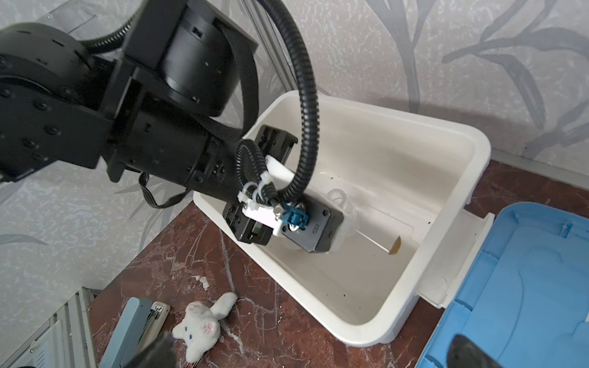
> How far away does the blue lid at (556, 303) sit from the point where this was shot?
0.291m.
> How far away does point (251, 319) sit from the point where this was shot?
0.443m.
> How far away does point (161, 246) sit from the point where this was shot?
0.642m.
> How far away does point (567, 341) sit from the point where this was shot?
0.269m.
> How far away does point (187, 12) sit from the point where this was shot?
0.173m.
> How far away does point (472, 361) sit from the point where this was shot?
0.076m.
